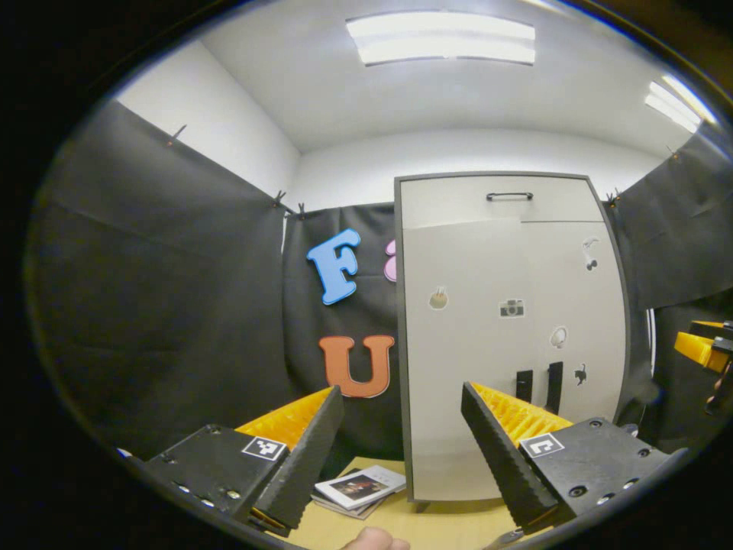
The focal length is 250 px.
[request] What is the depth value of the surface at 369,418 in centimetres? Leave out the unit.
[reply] 82.1
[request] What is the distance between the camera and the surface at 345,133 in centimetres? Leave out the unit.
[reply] 214.6
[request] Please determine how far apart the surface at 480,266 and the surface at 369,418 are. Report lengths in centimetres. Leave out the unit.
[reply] 81.0
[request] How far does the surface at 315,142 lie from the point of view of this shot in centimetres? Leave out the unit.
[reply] 227.1
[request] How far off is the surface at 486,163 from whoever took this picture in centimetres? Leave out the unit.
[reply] 170.1
